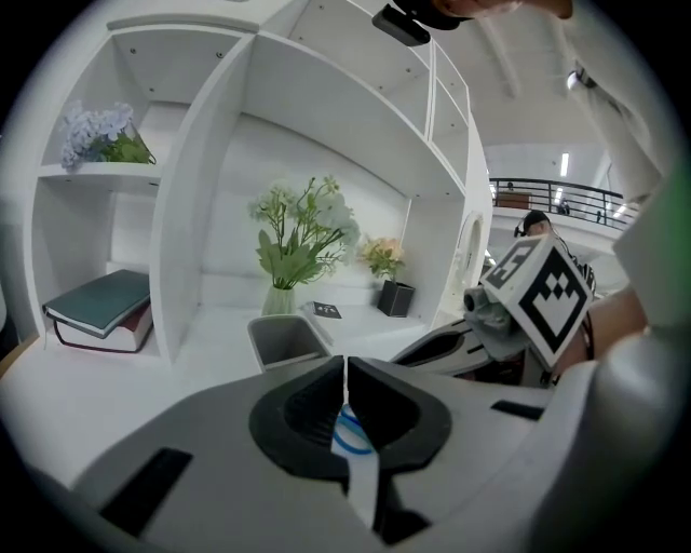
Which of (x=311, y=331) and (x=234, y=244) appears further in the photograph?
(x=234, y=244)

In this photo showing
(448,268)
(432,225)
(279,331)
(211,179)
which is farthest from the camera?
(432,225)

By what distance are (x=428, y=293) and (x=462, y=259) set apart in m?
0.827

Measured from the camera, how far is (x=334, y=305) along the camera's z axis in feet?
1.805

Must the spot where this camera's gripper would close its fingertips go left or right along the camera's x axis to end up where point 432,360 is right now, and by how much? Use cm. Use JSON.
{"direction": "right", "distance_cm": 6.8}

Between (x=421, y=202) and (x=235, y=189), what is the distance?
2.180ft

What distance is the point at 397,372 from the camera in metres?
0.079

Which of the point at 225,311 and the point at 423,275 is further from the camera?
the point at 423,275

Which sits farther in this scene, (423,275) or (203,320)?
(423,275)

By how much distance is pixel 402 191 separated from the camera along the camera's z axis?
61.1 cm

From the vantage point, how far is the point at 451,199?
511 mm

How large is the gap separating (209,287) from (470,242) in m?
1.956

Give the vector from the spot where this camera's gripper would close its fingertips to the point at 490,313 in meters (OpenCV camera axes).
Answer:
(0.110, -0.023, -0.005)

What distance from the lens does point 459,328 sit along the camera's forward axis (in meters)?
0.144

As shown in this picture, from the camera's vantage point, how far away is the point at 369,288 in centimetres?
63.3

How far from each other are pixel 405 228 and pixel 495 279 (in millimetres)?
624

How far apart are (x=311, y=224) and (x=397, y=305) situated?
0.473 metres

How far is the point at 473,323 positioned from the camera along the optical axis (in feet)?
0.423

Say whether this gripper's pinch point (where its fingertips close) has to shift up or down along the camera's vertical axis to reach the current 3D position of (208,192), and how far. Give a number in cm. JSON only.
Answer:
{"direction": "up", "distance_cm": 23.4}

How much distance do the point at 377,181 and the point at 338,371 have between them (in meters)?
0.622

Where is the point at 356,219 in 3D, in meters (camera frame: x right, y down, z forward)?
(0.040, -0.197, 0.543)

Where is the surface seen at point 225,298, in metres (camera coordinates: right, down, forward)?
(-0.307, 0.056, 0.361)

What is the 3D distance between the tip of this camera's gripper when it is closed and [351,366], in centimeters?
1.3

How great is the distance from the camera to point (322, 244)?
24.2cm

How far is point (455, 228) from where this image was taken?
505 mm

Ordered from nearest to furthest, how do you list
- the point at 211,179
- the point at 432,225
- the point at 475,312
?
the point at 475,312 < the point at 211,179 < the point at 432,225

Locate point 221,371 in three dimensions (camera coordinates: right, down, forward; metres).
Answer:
(-0.188, 0.144, 0.194)
